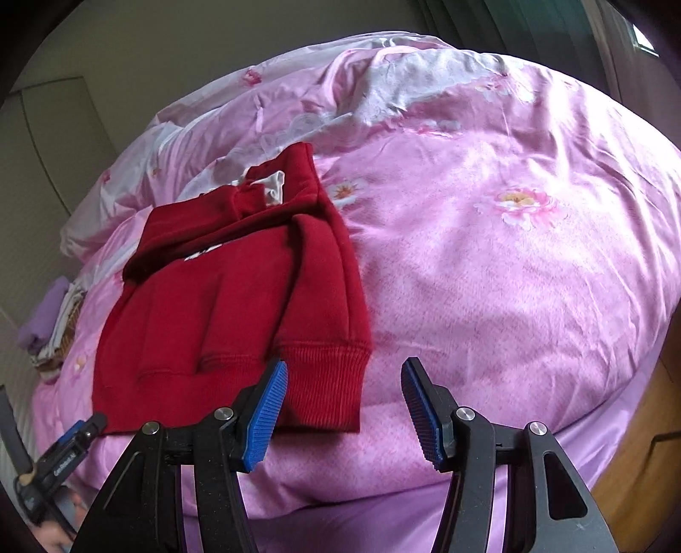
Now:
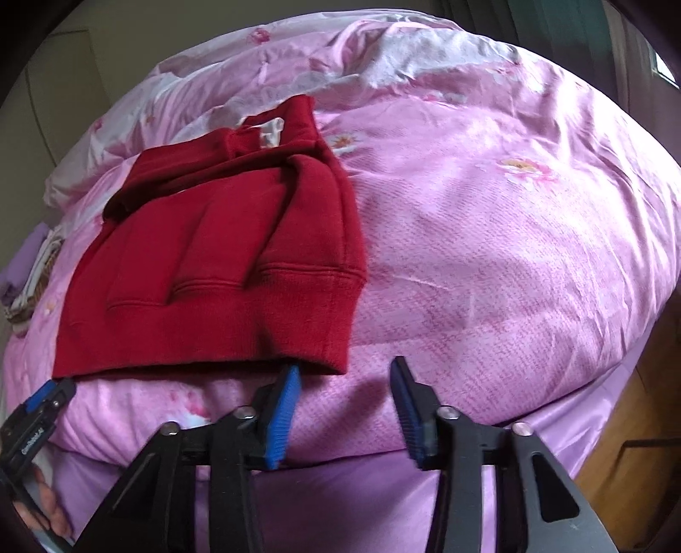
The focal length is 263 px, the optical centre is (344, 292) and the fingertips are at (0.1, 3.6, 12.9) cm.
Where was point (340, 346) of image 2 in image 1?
[352, 416]
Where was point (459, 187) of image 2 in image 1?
[456, 239]
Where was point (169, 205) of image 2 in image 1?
[185, 271]
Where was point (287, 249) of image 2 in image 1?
[299, 325]
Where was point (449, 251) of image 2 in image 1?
[446, 314]
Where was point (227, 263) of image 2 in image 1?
[247, 338]
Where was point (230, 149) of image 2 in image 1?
[237, 210]
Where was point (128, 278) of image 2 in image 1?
[156, 347]
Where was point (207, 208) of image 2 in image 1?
[222, 278]
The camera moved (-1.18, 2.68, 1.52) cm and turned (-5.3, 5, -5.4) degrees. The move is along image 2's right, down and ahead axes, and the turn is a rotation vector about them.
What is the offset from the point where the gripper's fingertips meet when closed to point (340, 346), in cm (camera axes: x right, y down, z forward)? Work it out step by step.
Same point in image 1: (352, 416)
Lens distortion: too large to triangulate
Estimated depth ~ 11.7 cm
Right of the camera = (x - centre x) * depth / focal length = (340 - 344) * 11.7 / 263 = -0.2 cm
Down from the camera = (y - centre y) * depth / focal length = (346 - 292) * 11.7 / 263 = 2.4 cm
From the fingertips = (right, down, depth) - fingertips = (-0.2, 2.4, 11.7) - (0.1, 3.6, 12.9) = (-0.3, -1.2, -1.2) cm
Between the fingers? maybe
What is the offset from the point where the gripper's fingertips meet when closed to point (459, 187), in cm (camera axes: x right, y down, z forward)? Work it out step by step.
Same point in image 1: (456, 239)
Lens distortion: too large to triangulate
Estimated depth ~ 16.3 cm
Right of the camera ~ 8.2 cm
Down from the camera ~ -7.5 cm
From the fingertips = (right, down, depth) - fingertips = (8.2, -7.5, 16.3) - (0.1, 3.6, 12.9) = (8.1, -11.1, 3.4) cm
Between the fingers? no
